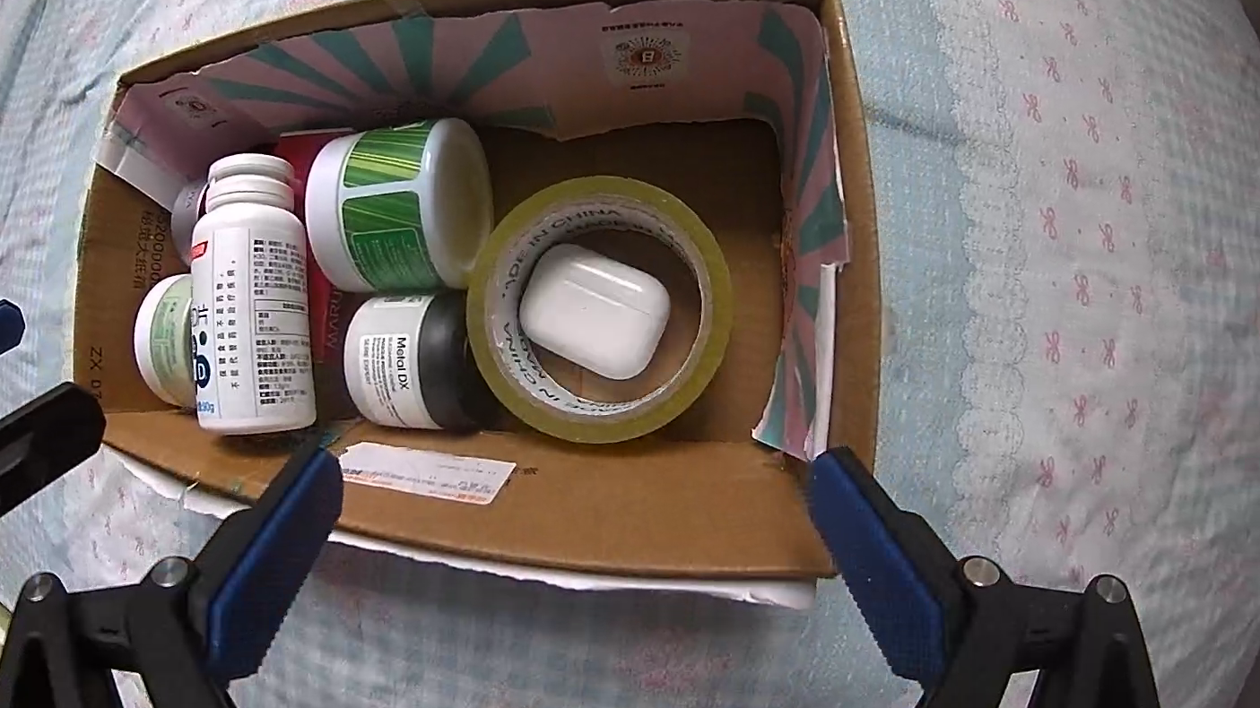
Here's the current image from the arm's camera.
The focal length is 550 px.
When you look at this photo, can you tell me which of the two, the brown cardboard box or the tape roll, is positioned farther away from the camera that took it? tape roll
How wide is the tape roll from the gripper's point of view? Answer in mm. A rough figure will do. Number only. 93
